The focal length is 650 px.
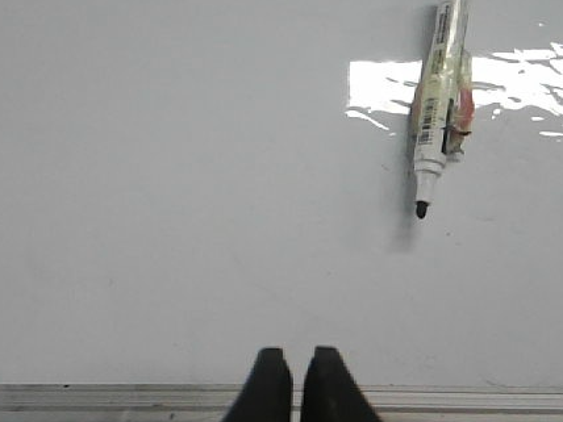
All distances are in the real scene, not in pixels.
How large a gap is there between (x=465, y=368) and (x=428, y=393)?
2.0 centimetres

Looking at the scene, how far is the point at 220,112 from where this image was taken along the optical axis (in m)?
0.328

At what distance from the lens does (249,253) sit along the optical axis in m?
0.304

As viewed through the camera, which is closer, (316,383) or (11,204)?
(316,383)

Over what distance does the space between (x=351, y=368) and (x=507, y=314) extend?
7.4cm

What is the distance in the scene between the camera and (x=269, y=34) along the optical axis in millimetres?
341

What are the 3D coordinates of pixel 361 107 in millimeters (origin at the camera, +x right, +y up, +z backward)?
(40, 52, -326)

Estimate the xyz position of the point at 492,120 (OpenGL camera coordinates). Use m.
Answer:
(0.105, 0.045, -0.321)

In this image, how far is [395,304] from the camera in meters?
0.295

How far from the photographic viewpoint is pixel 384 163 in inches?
12.45

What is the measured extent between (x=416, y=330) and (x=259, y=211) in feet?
0.300

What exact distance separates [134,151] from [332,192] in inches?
3.91

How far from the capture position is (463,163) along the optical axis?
0.315 metres

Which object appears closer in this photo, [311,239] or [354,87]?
[311,239]

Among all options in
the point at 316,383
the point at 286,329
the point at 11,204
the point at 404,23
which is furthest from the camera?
the point at 404,23

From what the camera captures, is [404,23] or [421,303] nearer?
[421,303]

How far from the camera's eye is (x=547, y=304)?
292mm

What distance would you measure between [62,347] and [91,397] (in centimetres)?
2.7

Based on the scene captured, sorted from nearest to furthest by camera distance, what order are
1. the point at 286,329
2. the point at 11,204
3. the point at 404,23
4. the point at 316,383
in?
the point at 316,383, the point at 286,329, the point at 11,204, the point at 404,23

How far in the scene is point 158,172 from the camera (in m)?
0.318

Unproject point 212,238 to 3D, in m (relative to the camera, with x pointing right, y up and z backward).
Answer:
(-0.033, -0.013, -0.307)

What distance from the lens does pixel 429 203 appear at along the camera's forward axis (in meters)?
0.289

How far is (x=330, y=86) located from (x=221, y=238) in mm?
96
